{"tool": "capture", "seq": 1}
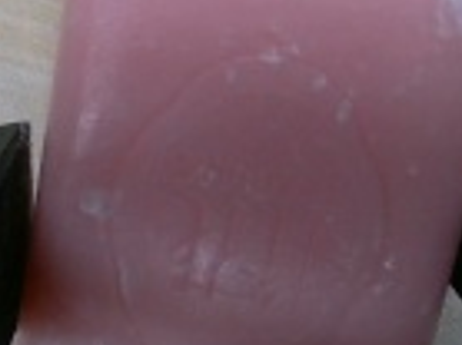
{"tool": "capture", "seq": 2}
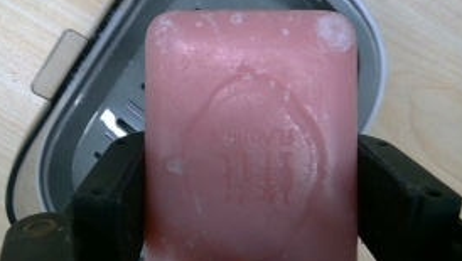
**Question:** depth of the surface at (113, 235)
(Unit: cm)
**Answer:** Roughly 6.8 centimeters from the viewpoint.

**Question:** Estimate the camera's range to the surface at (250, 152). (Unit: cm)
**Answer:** 7.8 centimeters from the camera.

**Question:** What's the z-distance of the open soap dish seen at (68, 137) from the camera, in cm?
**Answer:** 13.3 centimeters or so.

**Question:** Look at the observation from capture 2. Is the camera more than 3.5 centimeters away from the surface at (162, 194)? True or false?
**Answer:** true

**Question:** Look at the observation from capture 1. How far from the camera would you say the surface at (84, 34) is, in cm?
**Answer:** About 7.1 centimeters from the camera.

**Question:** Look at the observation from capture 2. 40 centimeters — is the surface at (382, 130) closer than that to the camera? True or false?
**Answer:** true

